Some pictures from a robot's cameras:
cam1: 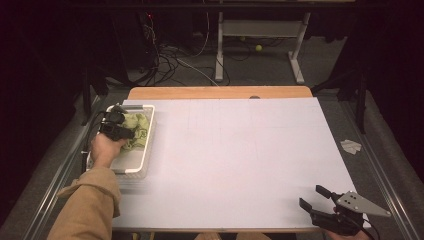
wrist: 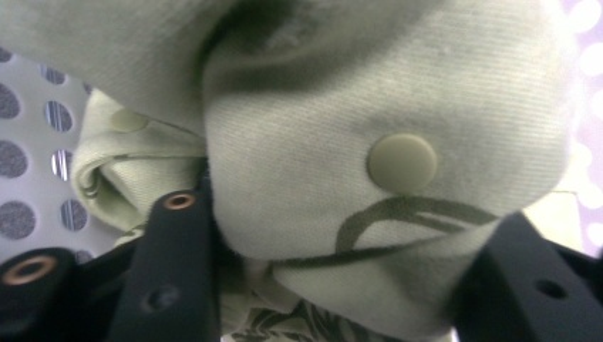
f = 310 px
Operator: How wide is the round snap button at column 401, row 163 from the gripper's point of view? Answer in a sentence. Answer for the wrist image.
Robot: To fit around the round snap button at column 401, row 163, the fingers should spread 0.013 metres.
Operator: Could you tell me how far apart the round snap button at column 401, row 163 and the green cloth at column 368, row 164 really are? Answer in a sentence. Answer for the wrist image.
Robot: The straight-line distance between the round snap button at column 401, row 163 and the green cloth at column 368, row 164 is 0.006 metres.
